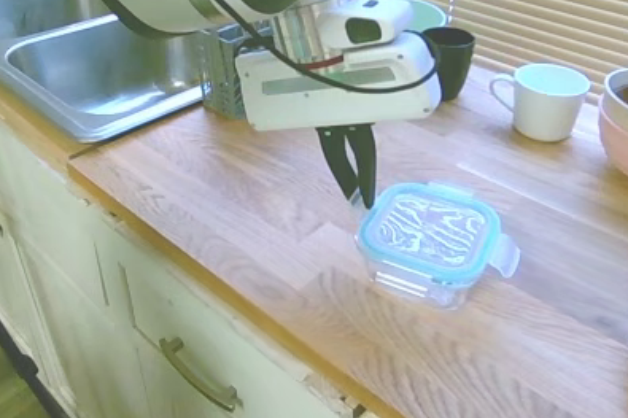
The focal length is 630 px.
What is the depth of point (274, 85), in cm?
62.6
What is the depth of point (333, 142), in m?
0.629
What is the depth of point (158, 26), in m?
0.529
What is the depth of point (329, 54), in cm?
57.3
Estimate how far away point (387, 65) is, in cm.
56.3
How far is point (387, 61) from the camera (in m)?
0.558
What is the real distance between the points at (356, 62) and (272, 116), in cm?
11.7
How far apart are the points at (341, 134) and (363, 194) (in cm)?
6.7
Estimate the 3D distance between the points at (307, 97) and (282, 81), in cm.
3.1
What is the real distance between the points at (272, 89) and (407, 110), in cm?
14.1
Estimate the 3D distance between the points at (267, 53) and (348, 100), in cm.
9.9
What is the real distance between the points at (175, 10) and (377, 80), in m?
0.189
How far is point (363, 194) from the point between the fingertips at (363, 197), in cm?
1.6
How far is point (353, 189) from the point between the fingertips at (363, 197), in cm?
1.9
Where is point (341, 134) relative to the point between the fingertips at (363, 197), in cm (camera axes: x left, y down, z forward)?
2.4, -6.7, -2.9
